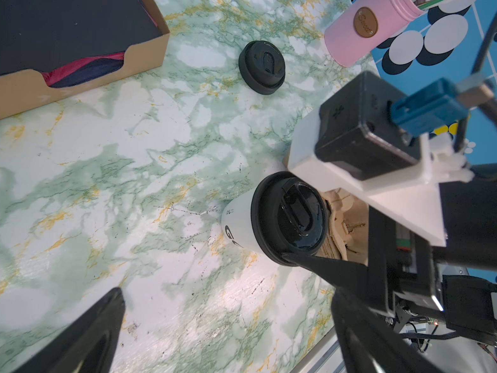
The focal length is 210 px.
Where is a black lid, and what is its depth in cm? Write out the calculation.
Pixel: (261, 58)
Endpoints: (246, 82), (278, 50)
Apparent size = √((278 - 246)² + (82 - 50)²) = 45 px
Actual size ≈ 8.5 cm
Distance = focal length × actual size / apparent size = 210 × 8.5 / 45 = 39.7 cm
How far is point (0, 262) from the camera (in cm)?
19.6
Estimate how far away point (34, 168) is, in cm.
22.0
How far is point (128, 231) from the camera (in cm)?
24.8
